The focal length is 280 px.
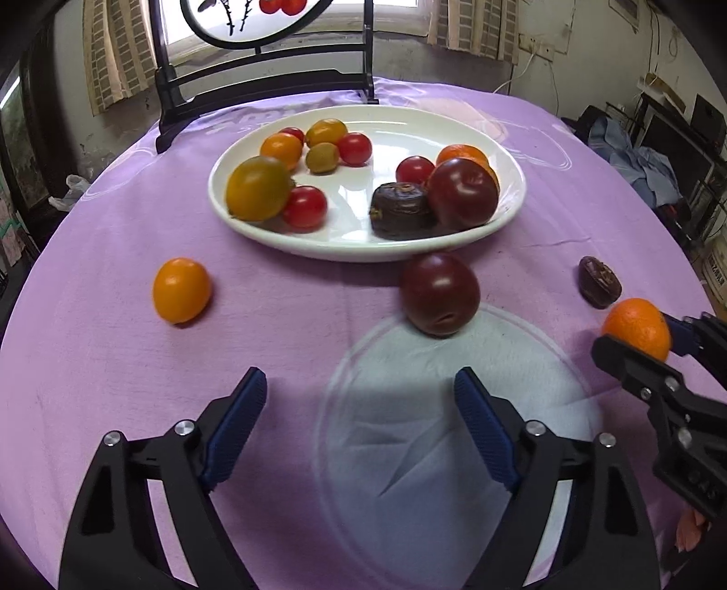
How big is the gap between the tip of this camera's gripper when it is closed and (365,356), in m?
0.008

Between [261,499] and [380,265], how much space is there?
14.1 cm

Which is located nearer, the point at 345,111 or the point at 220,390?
the point at 220,390

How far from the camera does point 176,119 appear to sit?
0.332 m

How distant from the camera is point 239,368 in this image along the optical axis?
0.426 ft

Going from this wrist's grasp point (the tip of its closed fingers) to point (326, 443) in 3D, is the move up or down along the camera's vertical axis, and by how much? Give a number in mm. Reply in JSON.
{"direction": "down", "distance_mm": 28}

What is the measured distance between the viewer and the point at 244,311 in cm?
14.9

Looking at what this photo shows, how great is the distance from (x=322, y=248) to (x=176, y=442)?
10.1cm

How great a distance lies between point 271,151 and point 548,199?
26.6cm

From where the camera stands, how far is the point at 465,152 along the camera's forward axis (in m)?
0.180

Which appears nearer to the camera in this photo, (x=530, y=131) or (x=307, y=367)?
(x=307, y=367)

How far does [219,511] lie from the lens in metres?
0.086

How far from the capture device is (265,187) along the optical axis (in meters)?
0.135

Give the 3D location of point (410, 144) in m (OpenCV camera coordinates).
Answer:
(0.053, -0.160, 0.255)

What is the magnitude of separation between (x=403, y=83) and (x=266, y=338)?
0.542m

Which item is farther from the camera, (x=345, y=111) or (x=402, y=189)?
(x=345, y=111)

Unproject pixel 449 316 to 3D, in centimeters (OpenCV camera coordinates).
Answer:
(4.1, 0.8, 12.5)

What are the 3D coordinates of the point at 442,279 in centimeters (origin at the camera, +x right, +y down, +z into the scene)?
(3.7, -0.9, 12.1)

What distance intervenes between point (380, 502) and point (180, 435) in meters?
0.082

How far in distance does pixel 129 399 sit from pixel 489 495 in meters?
0.193

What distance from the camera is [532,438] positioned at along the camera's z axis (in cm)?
6.2

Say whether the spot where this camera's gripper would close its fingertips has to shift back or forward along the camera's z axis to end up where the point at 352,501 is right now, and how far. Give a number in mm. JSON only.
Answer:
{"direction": "back", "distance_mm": 36}

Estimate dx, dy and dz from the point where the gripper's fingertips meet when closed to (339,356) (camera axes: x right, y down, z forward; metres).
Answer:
(-0.010, -0.006, 0.004)

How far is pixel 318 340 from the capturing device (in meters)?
0.139

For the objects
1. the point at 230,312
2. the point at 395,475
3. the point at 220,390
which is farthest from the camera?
the point at 230,312

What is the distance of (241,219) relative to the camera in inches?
5.57

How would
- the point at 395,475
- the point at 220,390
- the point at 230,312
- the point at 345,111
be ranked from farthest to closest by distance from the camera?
the point at 345,111
the point at 230,312
the point at 220,390
the point at 395,475
